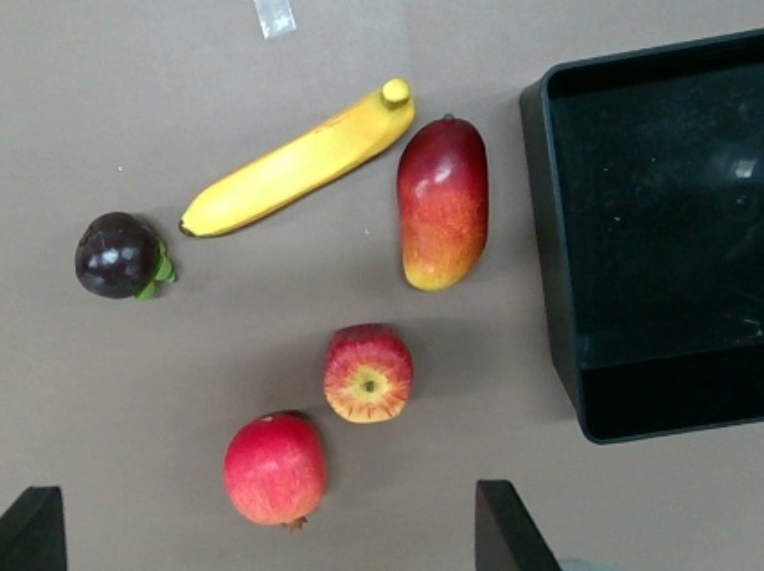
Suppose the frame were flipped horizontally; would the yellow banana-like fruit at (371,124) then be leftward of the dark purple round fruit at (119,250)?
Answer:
yes
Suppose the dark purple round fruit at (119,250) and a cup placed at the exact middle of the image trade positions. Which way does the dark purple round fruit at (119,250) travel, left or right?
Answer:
right
